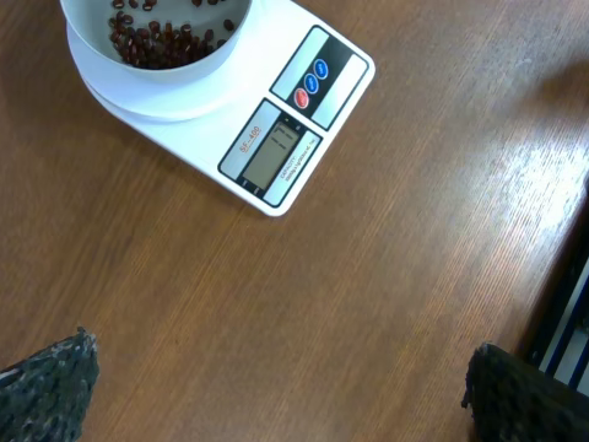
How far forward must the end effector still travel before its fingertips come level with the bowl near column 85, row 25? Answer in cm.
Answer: About 21.2 cm.
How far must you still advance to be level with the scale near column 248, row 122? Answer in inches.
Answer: About 9.3 in.
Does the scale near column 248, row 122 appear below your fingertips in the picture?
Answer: No.
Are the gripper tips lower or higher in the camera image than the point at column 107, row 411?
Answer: Higher.
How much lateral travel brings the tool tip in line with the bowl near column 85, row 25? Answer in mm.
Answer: Left 130 mm.
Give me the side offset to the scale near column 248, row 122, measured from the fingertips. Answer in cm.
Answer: Left 3.1 cm.
